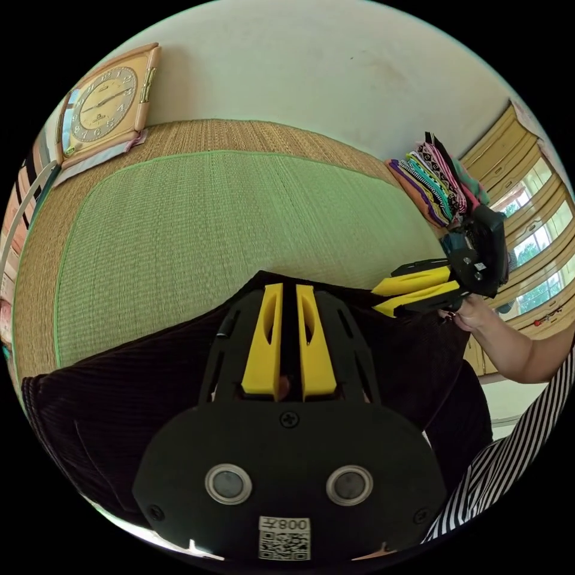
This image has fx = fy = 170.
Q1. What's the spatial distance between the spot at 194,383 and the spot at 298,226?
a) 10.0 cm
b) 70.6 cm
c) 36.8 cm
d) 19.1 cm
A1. c

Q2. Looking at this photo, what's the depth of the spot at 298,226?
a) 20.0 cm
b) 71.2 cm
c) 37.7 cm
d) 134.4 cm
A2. c

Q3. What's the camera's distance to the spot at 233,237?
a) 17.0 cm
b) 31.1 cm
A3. b

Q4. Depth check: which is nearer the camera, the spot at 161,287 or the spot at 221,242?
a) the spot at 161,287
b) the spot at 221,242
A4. a

